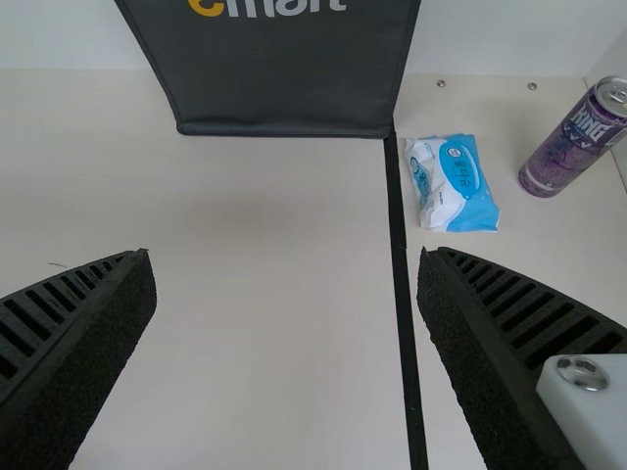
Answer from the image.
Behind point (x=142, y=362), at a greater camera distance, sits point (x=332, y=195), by 9 cm.
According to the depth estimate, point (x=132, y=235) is 47 cm from the camera.
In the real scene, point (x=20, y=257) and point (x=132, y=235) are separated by 13 cm, point to point.
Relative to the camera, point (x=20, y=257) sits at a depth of 46 cm.
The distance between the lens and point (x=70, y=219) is 48 cm.
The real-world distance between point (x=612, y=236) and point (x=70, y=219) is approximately 69 cm.
